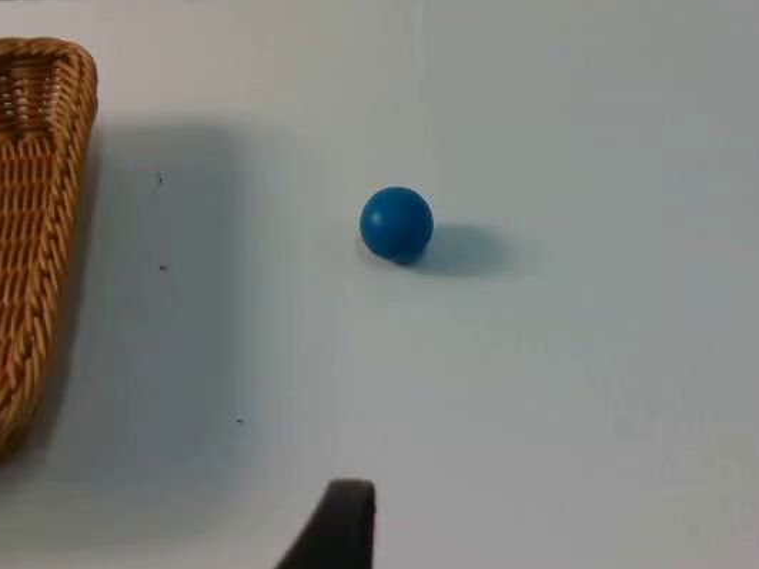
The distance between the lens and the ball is 46.7 cm.
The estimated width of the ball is 4.0 cm.
